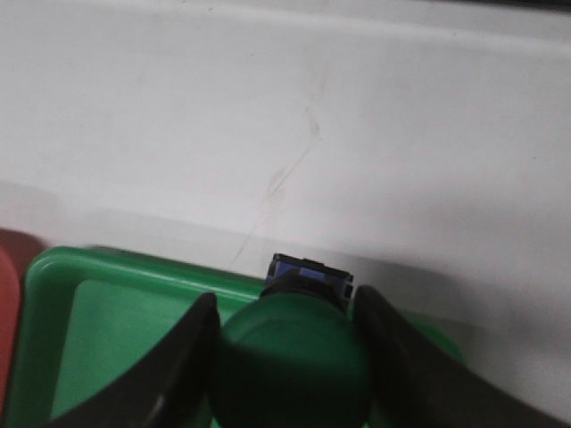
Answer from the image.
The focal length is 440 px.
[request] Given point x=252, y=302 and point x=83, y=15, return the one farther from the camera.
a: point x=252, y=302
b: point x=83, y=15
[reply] b
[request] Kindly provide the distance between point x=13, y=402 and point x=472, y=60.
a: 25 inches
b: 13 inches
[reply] b
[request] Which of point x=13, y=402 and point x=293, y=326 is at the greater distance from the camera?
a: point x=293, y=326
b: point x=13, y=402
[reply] b
